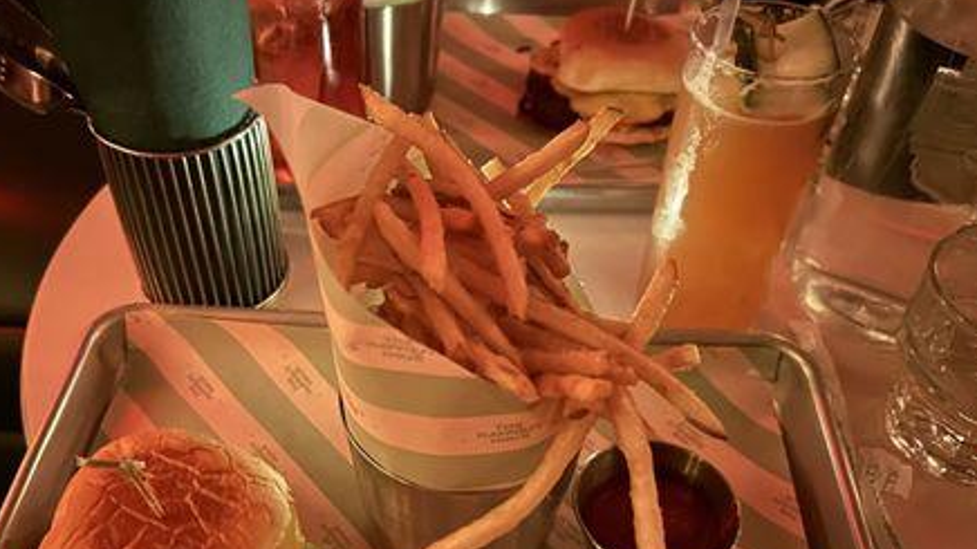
[request] What distance is the paper cone of fries at (377, 355) from the camera at? Answer in a sentence.
[reply] From the viewpoint of this photo, the paper cone of fries at (377, 355) is 513 millimetres away.
[request] Estimate the camera's range to the drinking glass at (742, 157). Answer in a sentence.
[reply] The depth at the drinking glass at (742, 157) is 639 millimetres.
[request] Need depth of the point at (890, 263) from the camera. Answer in a sentence.
[reply] Seen from the camera, the point at (890, 263) lies at a depth of 699 millimetres.
[request] Tell me the distance from the viewpoint to the point at (25, 267). Answer in a sentence.
[reply] The point at (25, 267) has a depth from the camera of 933 millimetres.
[request] Which lies at a shorter distance from the camera: the point at (19, 294) or the point at (467, 402)? Answer in a sentence.
[reply] Between the point at (19, 294) and the point at (467, 402), the one more in the foreground is the point at (467, 402).
[request] Find the real distance, not the image one, between the point at (25, 267) and the paper cone of fries at (377, 355). Answer in a sentence.
[reply] The segment joining the point at (25, 267) and the paper cone of fries at (377, 355) has a length of 472 millimetres.
